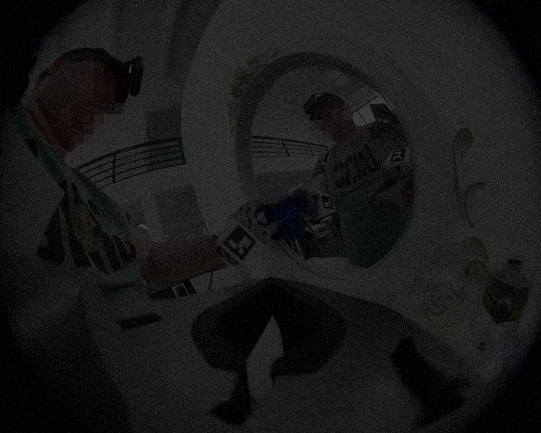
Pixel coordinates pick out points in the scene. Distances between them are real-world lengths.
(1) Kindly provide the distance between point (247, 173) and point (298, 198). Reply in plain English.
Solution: Roughly 230mm.
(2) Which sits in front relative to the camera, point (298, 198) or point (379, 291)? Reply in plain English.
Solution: Point (379, 291) is closer.
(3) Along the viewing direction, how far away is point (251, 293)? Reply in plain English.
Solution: Point (251, 293) sits about 79mm away.
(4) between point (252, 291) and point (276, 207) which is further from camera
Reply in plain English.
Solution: It would be point (276, 207).
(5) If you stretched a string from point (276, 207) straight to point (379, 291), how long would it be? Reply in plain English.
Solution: Roughly 278mm.
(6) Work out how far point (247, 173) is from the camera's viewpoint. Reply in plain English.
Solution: Roughly 448mm from the viewpoint.
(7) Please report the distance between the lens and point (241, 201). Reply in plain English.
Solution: Roughly 474mm.
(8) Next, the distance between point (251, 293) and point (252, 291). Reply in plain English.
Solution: About 3mm, straight-line.
